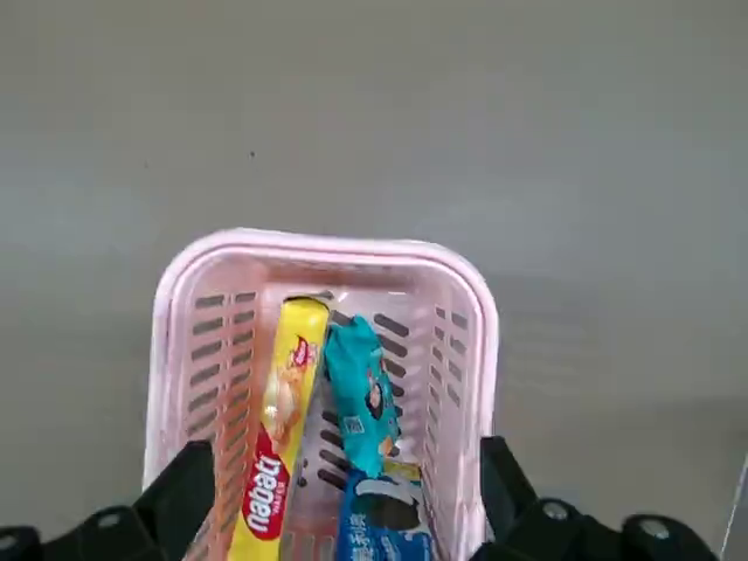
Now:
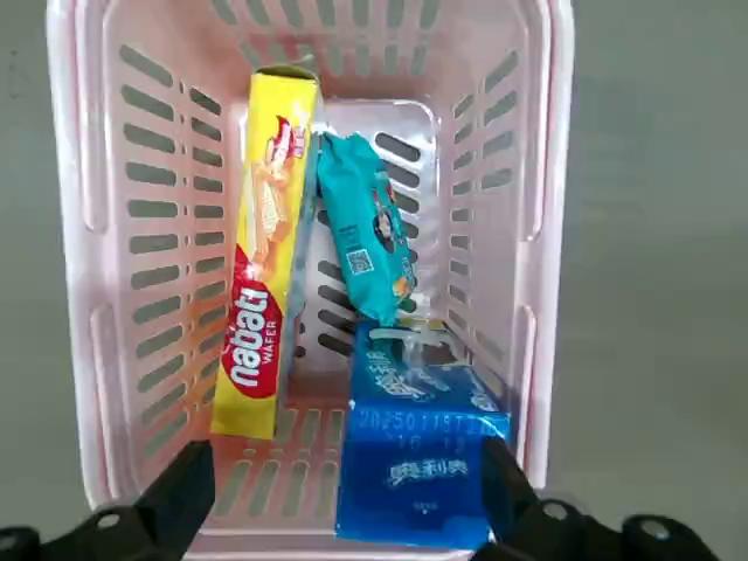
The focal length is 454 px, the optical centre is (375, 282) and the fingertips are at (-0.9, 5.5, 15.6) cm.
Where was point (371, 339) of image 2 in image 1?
[357, 495]
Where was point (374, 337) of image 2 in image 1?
[360, 492]
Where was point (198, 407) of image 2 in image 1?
[217, 537]
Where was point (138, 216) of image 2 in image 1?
[194, 409]
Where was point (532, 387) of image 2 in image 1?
out of view
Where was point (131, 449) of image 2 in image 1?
out of view
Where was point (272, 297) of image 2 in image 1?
[284, 465]
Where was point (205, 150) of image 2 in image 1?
[241, 333]
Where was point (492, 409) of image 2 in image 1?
out of view
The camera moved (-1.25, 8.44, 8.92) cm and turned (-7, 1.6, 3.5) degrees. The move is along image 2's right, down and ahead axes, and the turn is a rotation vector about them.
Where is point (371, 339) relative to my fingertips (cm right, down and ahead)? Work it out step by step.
In image 1: (357, 495)
Lens distortion: small
Corrected for the turn = (357, 495) rotated by (7, -1.6, -3.5) degrees = (356, 432)
Shift in y = 432 - 339 = 93 px
Pixels from centre = 432 - 282 = 150 px
Depth = (focal length × move down - pixels from centre × move ahead) / shift = (454 × 8.44 - 150 × 8.92) / 93 = (3831.76 - 1338) / 93 = 2493.76 / 93 = 26.8 cm
Right of the camera = (x - centre x) × depth / focal length = (371 - 375) × 26.8 / 454 = -0.2 cm
Down from the camera = (y - centre y) × depth / focal length = (339 - 282) × 26.8 / 454 = 3.4 cm
Offset = (right, down, depth) - fingertips = (-0.2, 3.4, 26.8) - (-0.9, 5.5, 15.6) = (0.7, -2.1, 11.2) cm
Between the fingers? no
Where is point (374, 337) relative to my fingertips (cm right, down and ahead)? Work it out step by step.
In image 1: (360, 492)
Lens distortion: small
Corrected for the turn = (360, 492) rotated by (7, -1.6, -3.5) degrees = (359, 429)
Shift in y = 429 - 337 = 92 px
Pixels from centre = 429 - 282 = 147 px
Depth = (focal length × move down - pixels from centre × move ahead) / shift = (454 × 8.44 - 147 × 8.92) / 92 = (3831.76 - 1311.24) / 92 = 2520.52 / 92 = 27.4 cm
Right of the camera = (x - centre x) × depth / focal length = (374 - 375) × 27.4 / 454 = -0.1 cm
Down from the camera = (y - centre y) × depth / focal length = (337 - 282) × 27.4 / 454 = 3.3 cm
Offset = (right, down, depth) - fingertips = (-0.1, 3.3, 27.4) - (-0.9, 5.5, 15.6) = (0.8, -2.2, 11.8) cm
Between the fingers? no
